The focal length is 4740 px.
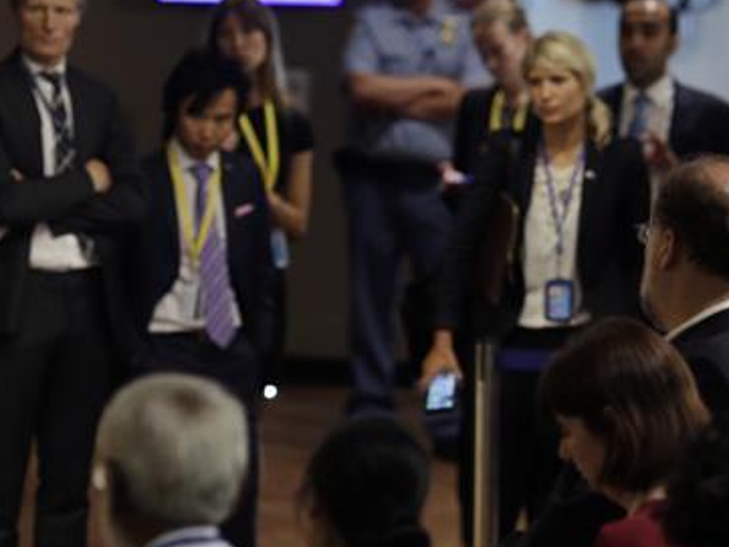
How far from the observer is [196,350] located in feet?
39.5

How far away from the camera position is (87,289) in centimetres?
1183

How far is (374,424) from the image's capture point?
5.32 m

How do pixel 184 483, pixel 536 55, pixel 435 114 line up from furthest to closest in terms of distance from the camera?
pixel 435 114 > pixel 536 55 > pixel 184 483

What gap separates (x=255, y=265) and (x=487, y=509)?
106 centimetres

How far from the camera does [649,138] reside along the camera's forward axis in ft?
42.5

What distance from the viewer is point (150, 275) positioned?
471 inches

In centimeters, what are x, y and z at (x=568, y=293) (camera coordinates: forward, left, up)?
(1159, -50, -5)

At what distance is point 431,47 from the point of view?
18348mm

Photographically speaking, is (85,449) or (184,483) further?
(85,449)

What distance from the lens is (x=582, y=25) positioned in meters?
23.4

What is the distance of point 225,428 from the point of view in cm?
500

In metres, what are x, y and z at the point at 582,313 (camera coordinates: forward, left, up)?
(11.63, -0.53, -0.10)

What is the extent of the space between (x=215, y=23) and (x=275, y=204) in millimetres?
655

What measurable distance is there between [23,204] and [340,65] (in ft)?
33.2

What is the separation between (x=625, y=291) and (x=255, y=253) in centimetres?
113

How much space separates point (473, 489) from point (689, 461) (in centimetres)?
651

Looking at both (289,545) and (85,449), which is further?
(289,545)

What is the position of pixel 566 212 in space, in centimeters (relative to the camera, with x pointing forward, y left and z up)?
(1161, -49, 15)

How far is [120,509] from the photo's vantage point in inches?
197

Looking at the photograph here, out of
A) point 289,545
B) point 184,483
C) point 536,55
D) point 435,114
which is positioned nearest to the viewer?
point 184,483

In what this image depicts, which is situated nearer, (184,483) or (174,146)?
(184,483)

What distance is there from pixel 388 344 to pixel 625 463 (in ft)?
39.2
